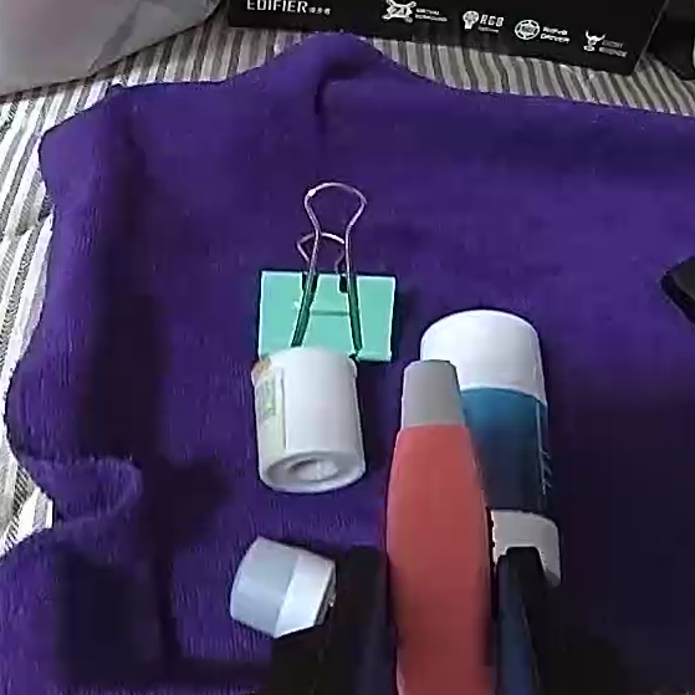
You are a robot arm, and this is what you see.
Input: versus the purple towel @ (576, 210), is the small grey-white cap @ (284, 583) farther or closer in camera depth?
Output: Closer.
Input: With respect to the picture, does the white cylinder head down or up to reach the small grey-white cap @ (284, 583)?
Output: Down.
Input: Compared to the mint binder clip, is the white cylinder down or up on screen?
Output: Down.
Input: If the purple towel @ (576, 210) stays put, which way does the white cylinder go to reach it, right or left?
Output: Right.
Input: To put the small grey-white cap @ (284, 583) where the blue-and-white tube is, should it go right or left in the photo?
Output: Right.
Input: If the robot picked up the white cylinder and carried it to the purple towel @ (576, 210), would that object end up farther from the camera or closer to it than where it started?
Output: Farther.
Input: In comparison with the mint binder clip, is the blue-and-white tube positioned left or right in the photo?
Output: Right.
